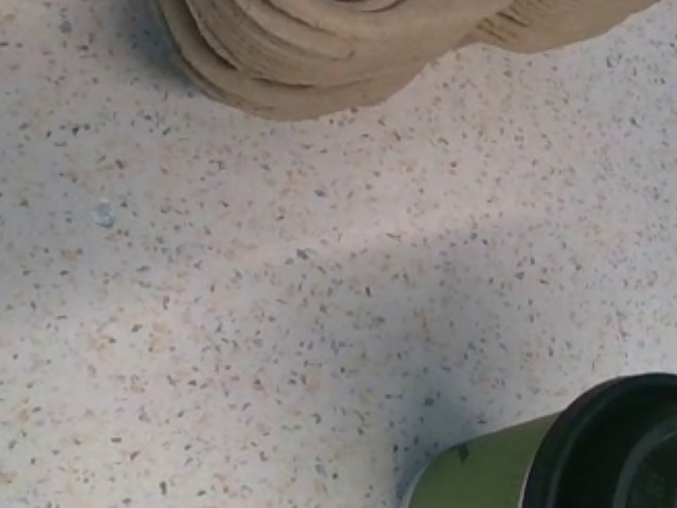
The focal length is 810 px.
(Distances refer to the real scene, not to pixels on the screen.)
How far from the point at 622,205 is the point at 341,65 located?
19.4cm

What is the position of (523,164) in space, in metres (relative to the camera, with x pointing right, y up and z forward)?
(0.082, 0.040, 0.355)

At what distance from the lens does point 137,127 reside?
0.293 meters

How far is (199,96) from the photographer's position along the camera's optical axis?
0.305 m

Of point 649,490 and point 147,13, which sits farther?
point 147,13

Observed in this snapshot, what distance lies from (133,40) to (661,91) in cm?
25.9

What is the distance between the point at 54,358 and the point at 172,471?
5.3 cm

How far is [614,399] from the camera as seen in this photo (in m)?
0.204

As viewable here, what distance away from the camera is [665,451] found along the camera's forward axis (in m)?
0.193

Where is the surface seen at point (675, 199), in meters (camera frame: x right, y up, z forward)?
(0.164, 0.027, 0.386)

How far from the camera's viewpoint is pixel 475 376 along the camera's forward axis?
1.043ft

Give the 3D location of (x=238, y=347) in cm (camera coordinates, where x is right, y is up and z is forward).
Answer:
(-3.5, -3.3, 28.5)

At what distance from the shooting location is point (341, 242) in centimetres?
31.1

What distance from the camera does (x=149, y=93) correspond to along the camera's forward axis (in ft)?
0.978

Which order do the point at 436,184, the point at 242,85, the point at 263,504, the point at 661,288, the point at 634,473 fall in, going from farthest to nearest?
the point at 661,288
the point at 436,184
the point at 263,504
the point at 242,85
the point at 634,473

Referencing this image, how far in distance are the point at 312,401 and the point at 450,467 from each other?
56 millimetres

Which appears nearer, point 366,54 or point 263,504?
point 366,54

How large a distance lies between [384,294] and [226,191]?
72 mm

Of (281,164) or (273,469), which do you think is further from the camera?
(281,164)

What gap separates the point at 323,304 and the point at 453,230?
0.222 feet

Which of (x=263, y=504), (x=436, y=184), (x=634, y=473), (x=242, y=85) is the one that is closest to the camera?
(x=634, y=473)

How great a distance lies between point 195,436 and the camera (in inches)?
10.68

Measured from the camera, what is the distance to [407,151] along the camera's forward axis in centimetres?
33.4
